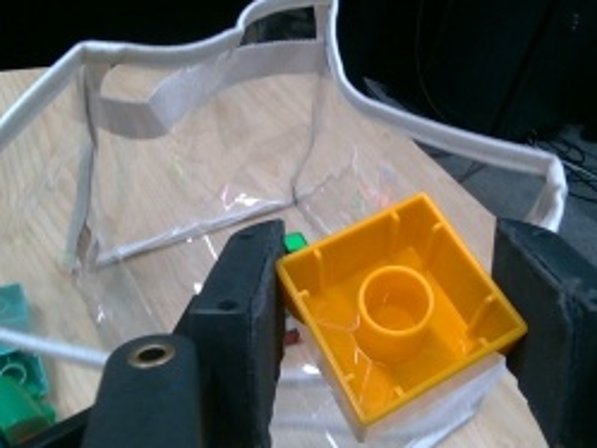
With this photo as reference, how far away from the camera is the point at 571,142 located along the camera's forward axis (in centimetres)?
198.4

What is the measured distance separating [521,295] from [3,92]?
576 mm

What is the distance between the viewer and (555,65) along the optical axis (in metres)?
1.583

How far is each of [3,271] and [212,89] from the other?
8.07 inches

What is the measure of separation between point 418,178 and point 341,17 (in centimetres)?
126.8

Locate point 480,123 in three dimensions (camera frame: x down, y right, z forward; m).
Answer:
(-0.334, 0.605, 1.685)

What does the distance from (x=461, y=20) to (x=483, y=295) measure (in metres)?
1.630

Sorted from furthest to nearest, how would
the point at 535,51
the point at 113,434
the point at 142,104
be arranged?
the point at 535,51, the point at 142,104, the point at 113,434

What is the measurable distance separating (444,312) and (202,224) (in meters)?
0.363

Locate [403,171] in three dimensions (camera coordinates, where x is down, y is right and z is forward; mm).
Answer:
(-57, 114, 554)

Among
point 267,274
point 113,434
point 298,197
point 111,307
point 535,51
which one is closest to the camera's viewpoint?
point 113,434

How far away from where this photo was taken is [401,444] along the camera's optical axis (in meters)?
0.330

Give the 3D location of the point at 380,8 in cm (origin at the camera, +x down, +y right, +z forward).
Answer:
(-66.7, 25.3, 159.3)

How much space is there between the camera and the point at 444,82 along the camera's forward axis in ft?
5.490

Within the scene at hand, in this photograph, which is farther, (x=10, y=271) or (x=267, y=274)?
(x=10, y=271)

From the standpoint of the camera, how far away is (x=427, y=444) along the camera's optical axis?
331 mm

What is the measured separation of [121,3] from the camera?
1260 mm

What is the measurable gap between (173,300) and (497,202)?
142.5 cm

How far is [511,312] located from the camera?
0.277 feet

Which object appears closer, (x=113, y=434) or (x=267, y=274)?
(x=113, y=434)

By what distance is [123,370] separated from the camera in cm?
6.5

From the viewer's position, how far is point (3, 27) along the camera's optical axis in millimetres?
1149

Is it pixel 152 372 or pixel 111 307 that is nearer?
pixel 152 372
